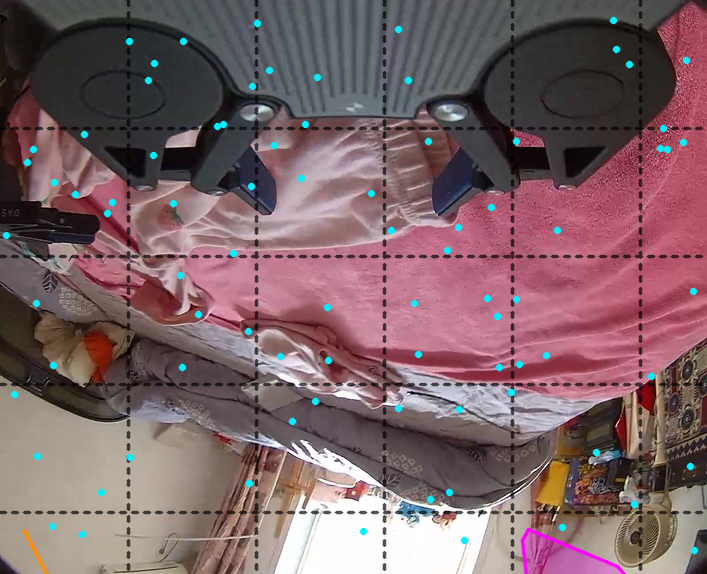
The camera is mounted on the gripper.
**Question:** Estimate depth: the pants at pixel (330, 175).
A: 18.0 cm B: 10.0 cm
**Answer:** A

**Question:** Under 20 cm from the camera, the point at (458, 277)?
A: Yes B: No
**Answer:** B

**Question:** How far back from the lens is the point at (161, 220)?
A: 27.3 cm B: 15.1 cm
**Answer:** A

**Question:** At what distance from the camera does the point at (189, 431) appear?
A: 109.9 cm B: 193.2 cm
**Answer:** B

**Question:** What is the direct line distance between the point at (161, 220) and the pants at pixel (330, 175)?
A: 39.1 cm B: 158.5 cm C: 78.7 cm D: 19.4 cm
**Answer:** D

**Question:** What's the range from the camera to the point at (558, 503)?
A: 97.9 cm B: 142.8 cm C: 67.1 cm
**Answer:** B

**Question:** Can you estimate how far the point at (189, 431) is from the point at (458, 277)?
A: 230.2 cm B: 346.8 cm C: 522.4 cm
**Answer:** A

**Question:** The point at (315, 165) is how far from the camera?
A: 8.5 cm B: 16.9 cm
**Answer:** B

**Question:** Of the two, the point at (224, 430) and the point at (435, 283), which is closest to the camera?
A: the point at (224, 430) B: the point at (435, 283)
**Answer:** B

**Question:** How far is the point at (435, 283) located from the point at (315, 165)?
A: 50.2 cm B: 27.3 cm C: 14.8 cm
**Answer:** C

